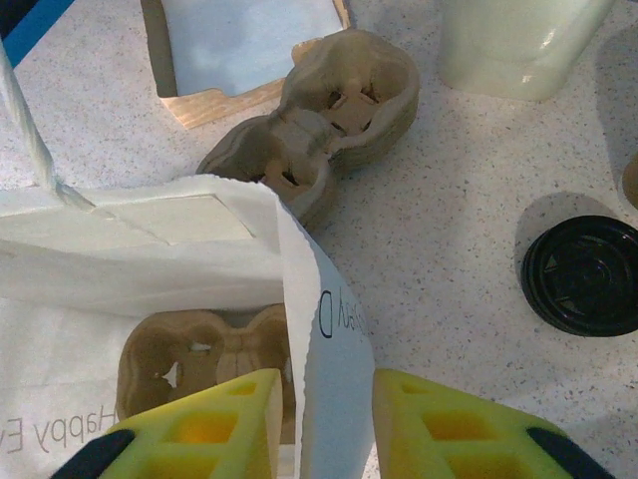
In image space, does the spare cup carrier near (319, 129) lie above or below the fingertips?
above

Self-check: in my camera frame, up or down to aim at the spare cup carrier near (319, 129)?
up

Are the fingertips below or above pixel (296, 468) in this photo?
above

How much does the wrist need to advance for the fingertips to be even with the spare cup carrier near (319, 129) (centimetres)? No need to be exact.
26 cm

